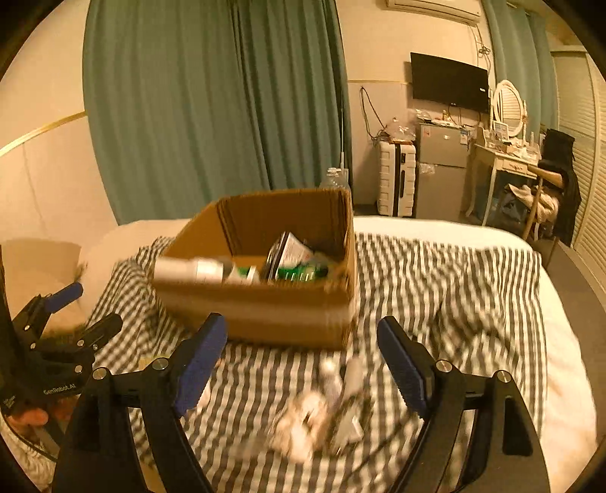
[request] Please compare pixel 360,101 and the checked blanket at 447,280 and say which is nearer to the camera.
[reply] The checked blanket at 447,280
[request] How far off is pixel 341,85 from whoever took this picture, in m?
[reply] 1.555 m
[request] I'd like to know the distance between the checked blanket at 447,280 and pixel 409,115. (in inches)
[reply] 70.8 in
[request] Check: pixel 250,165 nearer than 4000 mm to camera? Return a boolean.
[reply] True
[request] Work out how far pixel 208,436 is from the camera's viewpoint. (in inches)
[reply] 8.5 in
